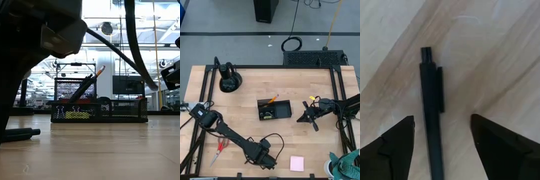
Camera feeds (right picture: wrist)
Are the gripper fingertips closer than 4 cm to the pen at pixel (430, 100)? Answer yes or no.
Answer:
Yes
